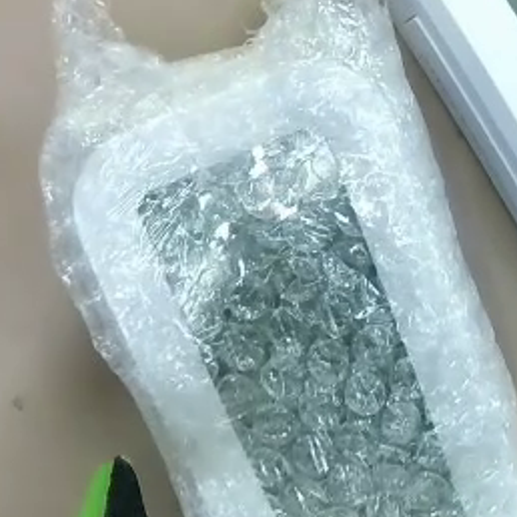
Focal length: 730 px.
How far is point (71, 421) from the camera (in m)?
0.206
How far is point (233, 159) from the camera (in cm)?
14.3
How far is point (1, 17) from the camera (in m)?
0.184
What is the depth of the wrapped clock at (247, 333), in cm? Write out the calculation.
True size ≈ 7.7 cm
Edges: (121, 376), (461, 262)
Size in the image = √((461 − 121)² + (376 − 262)²) = 359 px
Depth = focal length × true size ÷ size in the image = 730 × 7.7 ÷ 359 = 15.7 cm
